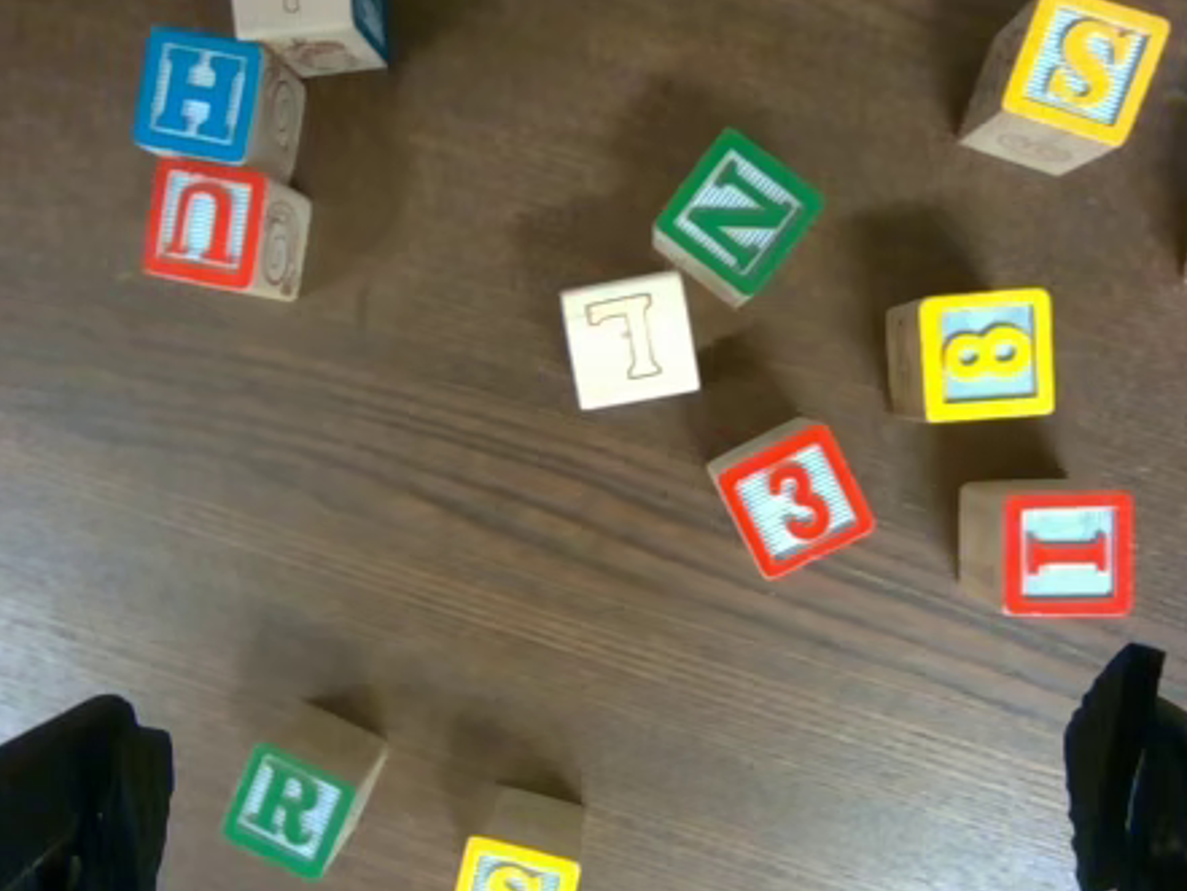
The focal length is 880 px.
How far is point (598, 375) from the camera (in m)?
0.216
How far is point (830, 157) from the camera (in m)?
0.237
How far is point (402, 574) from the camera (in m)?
0.254
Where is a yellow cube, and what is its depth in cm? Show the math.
Pixel: (967, 340)
Opposite edges: (966, 293), (976, 419)
Size in the image = √((976 - 966)² + (419 - 293)²) = 126 px
Physical size ≈ 3.0 cm
Depth = focal length × physical size / size in the image = 880 × 3.0 / 126 = 21.0 cm
